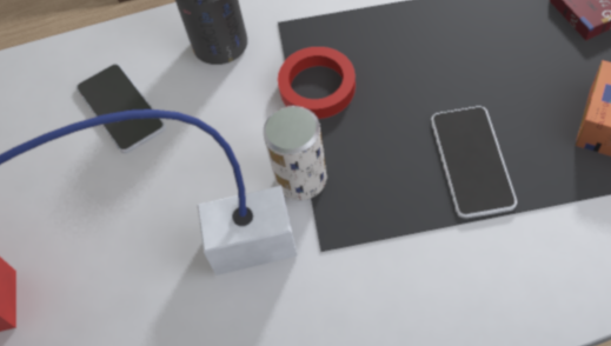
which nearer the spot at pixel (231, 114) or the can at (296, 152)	The can at (296, 152)
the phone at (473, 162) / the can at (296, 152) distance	24.8 cm
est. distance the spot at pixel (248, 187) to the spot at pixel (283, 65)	18.4 cm
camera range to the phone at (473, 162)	92.3 cm
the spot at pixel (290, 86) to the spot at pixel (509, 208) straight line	33.5 cm
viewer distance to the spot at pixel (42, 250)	93.2 cm
